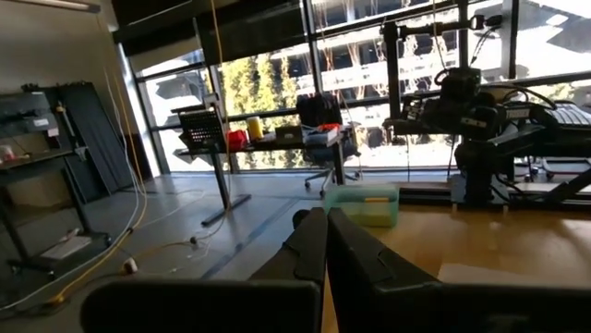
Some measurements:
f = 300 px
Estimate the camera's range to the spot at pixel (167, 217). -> roughly 3.69m
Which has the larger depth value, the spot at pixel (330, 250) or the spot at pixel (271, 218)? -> the spot at pixel (271, 218)
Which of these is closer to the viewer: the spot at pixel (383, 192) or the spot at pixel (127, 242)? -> the spot at pixel (383, 192)
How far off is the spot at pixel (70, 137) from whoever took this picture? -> roughly 2.78m
